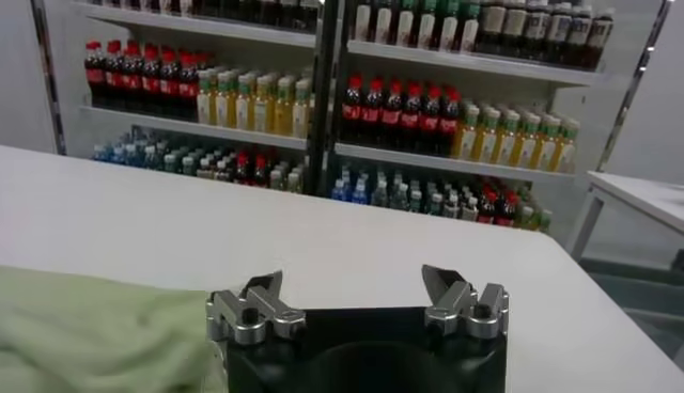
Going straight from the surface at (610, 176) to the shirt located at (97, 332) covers 53.1 inches.
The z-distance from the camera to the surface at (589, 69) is 48.0 inches.
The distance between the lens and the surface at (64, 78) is 52.2 inches.
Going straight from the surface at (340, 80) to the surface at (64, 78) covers 41.1 inches.
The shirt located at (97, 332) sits 11.9 inches from the camera.
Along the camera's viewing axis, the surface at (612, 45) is 46.2 inches out.
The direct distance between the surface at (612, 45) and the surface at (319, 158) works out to 41.7 inches.
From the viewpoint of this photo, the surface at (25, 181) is 21.4 inches away.
